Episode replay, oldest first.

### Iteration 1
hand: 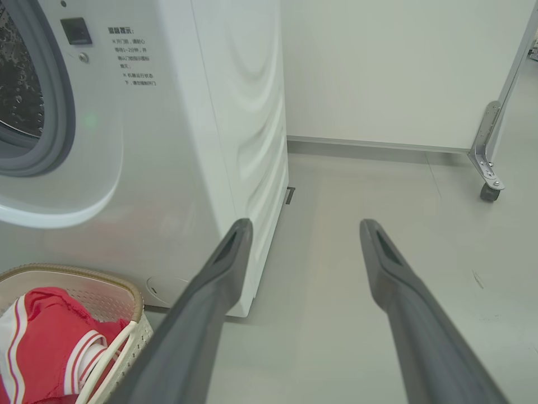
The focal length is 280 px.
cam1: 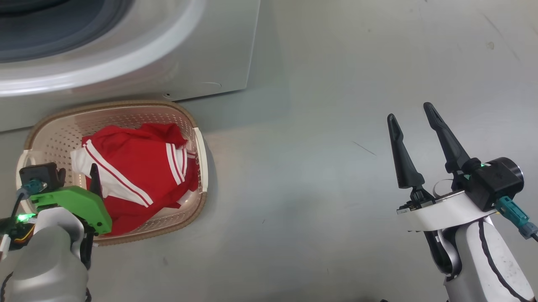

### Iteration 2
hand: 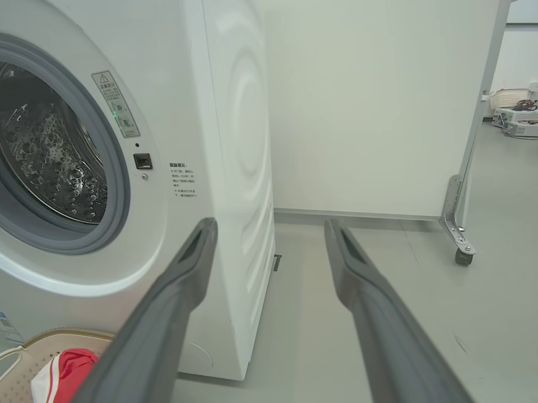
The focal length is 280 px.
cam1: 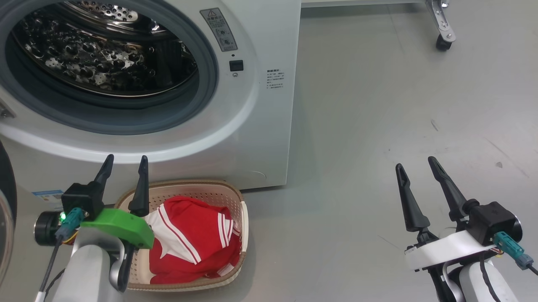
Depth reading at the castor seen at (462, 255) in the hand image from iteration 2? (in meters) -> 0.778 m
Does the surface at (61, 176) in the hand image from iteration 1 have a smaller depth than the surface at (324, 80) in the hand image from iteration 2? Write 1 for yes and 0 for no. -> 1
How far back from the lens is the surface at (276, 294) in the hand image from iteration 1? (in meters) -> 0.532 m
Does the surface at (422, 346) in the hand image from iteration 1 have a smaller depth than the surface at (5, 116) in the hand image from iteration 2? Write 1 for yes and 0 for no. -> 1
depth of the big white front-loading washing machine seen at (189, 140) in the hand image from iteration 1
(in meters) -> 0.271 m
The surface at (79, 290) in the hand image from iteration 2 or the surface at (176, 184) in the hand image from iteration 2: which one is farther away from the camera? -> the surface at (79, 290) in the hand image from iteration 2
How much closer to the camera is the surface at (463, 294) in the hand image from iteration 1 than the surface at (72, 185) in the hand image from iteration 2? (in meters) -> 0.099 m
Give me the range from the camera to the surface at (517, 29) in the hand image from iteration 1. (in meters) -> 0.594 m
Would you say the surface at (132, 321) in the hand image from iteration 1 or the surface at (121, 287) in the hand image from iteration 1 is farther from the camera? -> the surface at (121, 287) in the hand image from iteration 1
